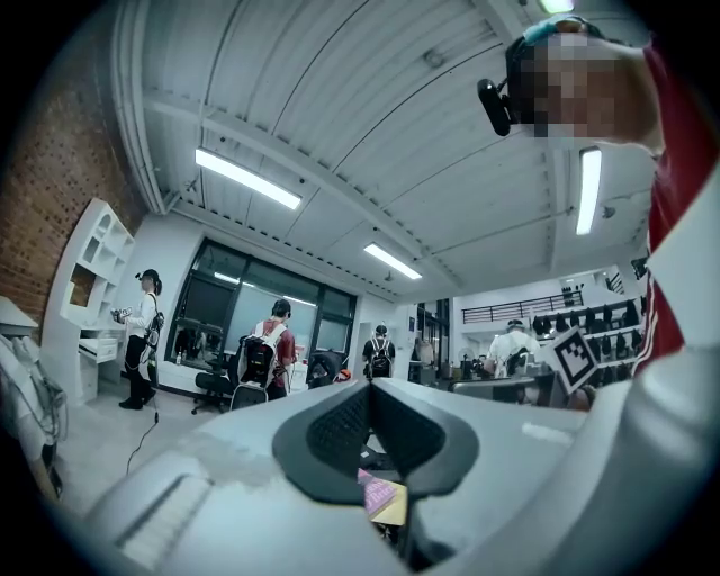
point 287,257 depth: 2.95 metres
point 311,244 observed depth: 2.90 metres
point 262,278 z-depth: 2.99 metres
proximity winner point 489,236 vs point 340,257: point 489,236
